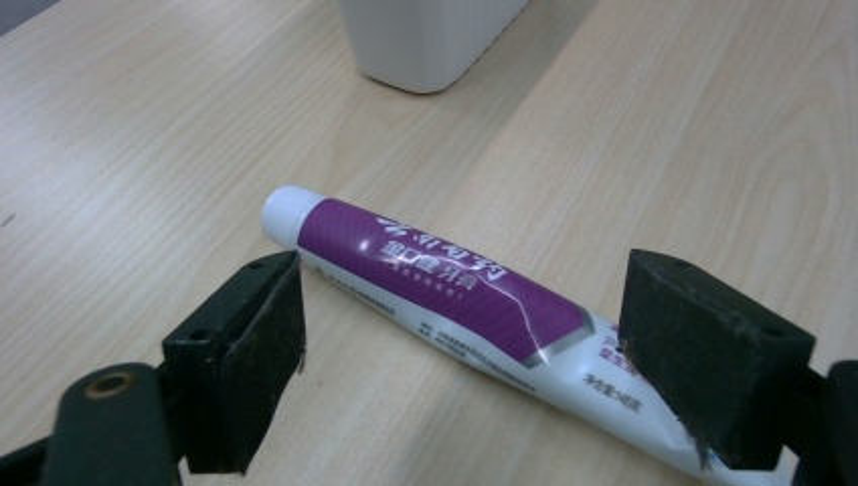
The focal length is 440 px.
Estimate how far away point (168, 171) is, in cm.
24.1
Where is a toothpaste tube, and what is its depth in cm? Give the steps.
Position in the image: (474, 308)
Endpoints: (506, 382), (553, 292)
Apparent size = √((553 − 506)² + (382 − 292)²) = 102 px
Physical size ≈ 3.4 cm
Depth = focal length × physical size / apparent size = 440 × 3.4 / 102 = 14.7 cm
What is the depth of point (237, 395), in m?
0.067
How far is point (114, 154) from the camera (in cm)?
25.4
